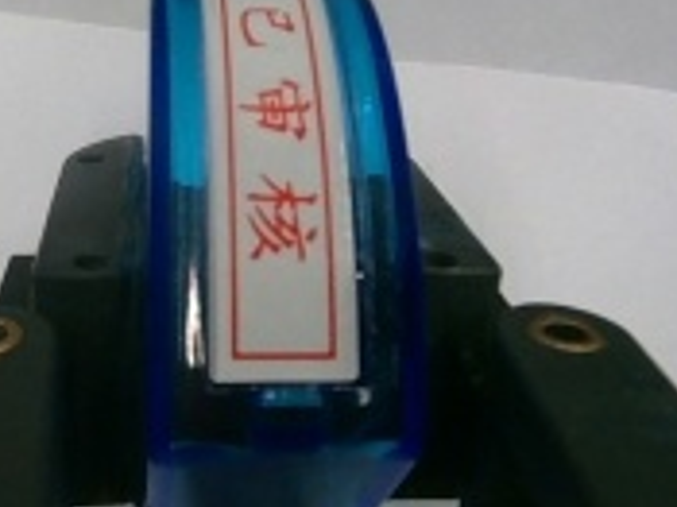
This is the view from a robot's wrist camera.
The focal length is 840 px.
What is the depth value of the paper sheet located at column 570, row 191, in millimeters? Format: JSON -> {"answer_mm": 133}
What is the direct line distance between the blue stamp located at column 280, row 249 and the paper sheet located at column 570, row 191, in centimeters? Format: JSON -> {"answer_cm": 7.1}
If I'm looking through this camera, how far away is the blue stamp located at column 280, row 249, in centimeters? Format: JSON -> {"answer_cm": 7.5}
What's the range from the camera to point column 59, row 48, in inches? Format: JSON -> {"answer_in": 5.2}
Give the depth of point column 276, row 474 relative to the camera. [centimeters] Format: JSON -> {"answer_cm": 7.3}
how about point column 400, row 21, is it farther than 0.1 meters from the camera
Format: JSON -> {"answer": true}
